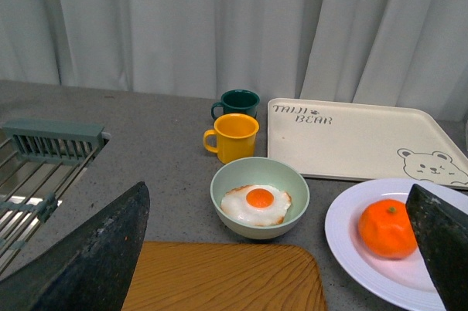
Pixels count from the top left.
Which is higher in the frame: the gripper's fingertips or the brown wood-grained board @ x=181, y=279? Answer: In the frame, the gripper's fingertips appear higher than the brown wood-grained board @ x=181, y=279.
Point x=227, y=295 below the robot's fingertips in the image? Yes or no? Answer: Yes.
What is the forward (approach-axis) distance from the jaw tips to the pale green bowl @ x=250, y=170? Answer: About 307 mm along the axis.
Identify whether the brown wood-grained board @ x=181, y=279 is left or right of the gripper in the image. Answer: Going by the photo, left.
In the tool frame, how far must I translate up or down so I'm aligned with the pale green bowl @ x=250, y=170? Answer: You'd move 216 mm down.
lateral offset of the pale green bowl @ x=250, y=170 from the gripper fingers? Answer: I'd say 5 mm left.
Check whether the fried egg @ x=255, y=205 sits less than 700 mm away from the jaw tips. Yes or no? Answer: Yes
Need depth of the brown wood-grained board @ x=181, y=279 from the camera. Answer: It's roughly 350 mm from the lens.
